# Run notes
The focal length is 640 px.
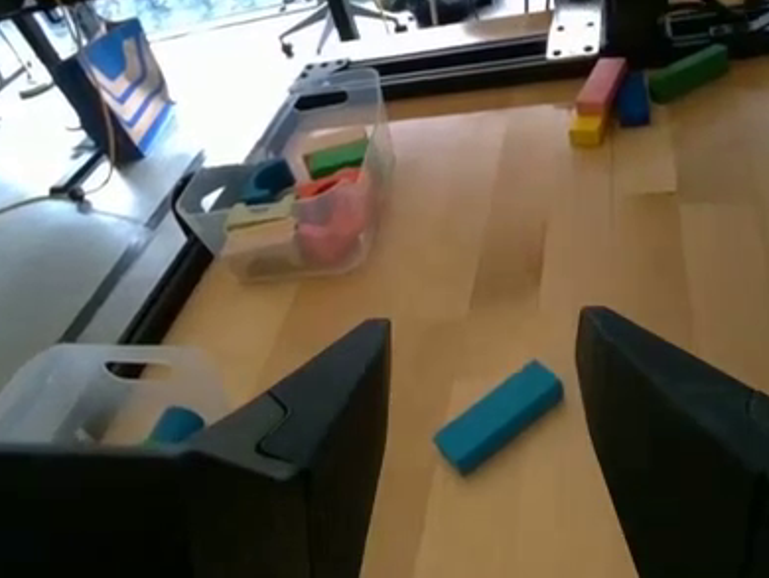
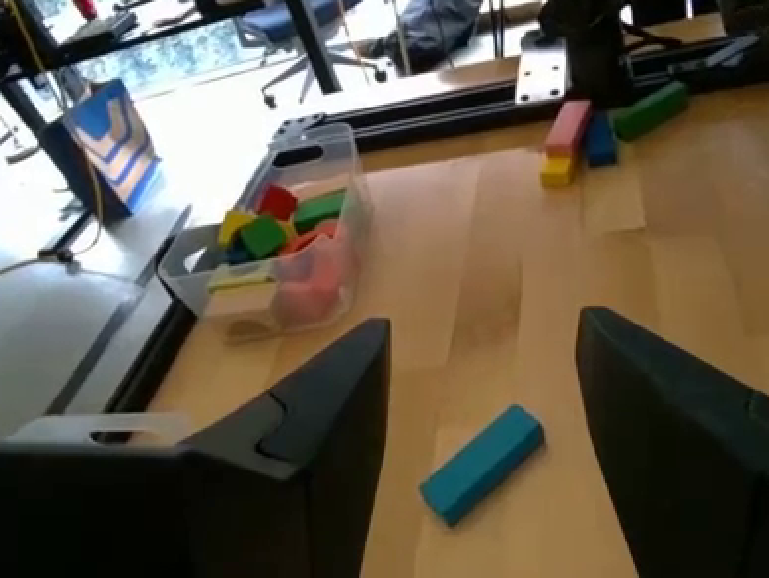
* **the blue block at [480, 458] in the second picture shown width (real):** 29 millimeters.
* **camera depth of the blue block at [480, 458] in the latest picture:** 358 millimeters.
